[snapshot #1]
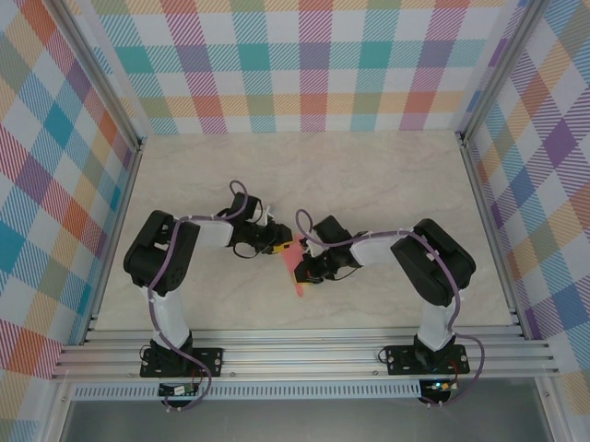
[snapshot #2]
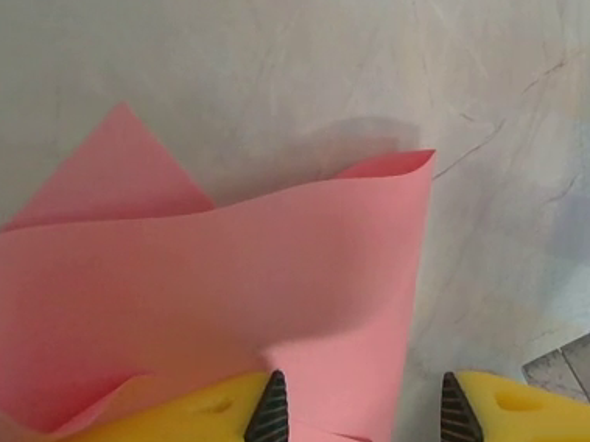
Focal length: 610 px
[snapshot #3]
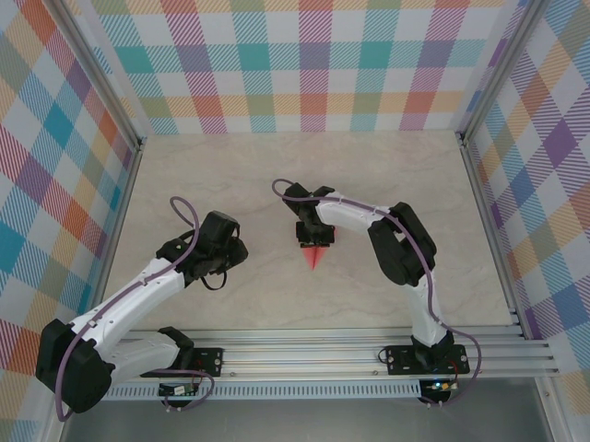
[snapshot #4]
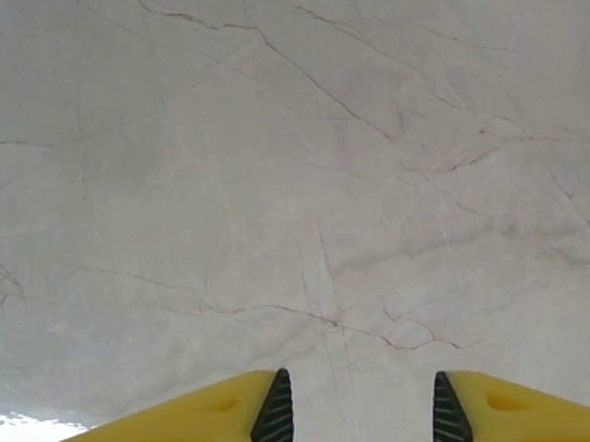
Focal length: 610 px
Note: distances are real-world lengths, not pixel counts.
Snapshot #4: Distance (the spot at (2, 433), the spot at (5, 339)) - 2.7 centimetres.
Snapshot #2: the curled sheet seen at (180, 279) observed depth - 8.0 centimetres.
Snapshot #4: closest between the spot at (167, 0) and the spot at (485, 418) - The spot at (485, 418).
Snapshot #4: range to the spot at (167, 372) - 20.2 centimetres.
